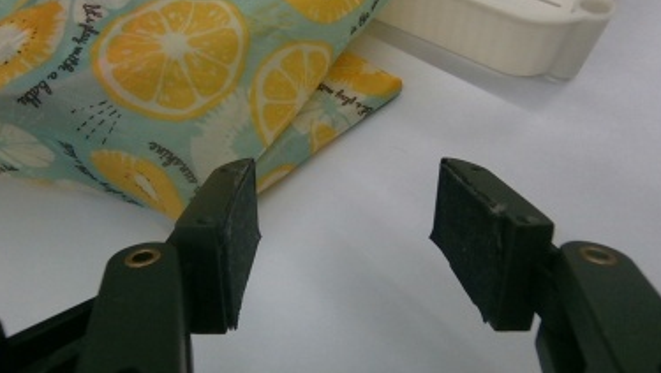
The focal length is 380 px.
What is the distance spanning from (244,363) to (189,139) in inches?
3.33

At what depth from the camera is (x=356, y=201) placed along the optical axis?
0.171 m

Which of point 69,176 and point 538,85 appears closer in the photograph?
point 69,176

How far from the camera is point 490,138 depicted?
18.2 cm

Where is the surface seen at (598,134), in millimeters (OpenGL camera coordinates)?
(123, 24, -176)

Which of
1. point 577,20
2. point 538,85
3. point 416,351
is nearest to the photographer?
point 416,351

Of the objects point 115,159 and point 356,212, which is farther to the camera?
point 356,212

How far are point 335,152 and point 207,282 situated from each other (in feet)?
0.403

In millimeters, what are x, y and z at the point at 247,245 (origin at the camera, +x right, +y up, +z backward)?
(-19, -14, -90)

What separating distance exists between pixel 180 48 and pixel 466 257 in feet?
0.384

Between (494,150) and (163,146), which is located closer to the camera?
(163,146)

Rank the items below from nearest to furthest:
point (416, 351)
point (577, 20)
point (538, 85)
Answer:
point (416, 351) < point (577, 20) < point (538, 85)

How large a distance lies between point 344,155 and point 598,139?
0.116 m

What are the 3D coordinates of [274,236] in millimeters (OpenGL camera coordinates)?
(-25, -22, -167)

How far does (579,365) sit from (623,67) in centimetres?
19.6

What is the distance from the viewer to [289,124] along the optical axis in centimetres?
17.4

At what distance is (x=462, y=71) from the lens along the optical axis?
8.16 inches

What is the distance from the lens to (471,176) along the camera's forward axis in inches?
3.61

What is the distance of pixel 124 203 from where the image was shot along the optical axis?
0.611 feet

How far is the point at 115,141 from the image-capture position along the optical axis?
0.445 ft

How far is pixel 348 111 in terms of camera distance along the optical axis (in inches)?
7.25

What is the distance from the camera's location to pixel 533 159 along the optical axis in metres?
0.173

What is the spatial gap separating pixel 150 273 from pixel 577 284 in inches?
2.79
